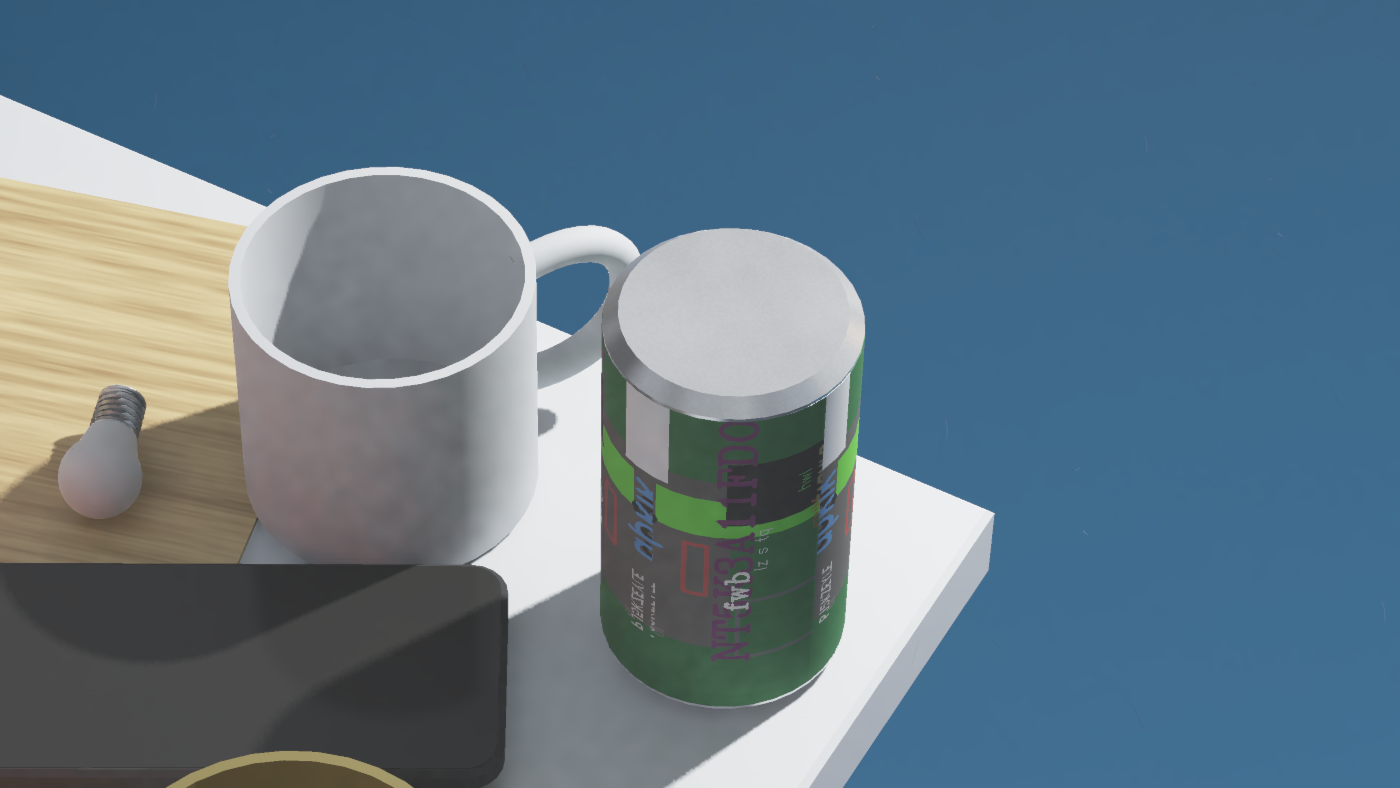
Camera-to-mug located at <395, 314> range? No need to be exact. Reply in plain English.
Measured from the camera, the mug located at <395, 314> is 1217 mm away.
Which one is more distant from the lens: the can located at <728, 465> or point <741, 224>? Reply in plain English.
For the can located at <728, 465> versus point <741, 224>, the deeper object is point <741, 224>.
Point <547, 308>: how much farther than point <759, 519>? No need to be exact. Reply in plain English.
The depth of point <547, 308> exceeds that of point <759, 519> by 1350 mm.
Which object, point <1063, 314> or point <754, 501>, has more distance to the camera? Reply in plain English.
Between point <1063, 314> and point <754, 501>, the one lying at greater depth is point <1063, 314>.
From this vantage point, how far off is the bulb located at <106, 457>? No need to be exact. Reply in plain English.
The distance from the camera to the bulb located at <106, 457> is 1178 mm.
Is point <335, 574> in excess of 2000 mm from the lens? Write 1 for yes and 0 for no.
0
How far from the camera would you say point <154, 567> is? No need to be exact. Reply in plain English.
The distance between the lens and point <154, 567> is 1171 mm.
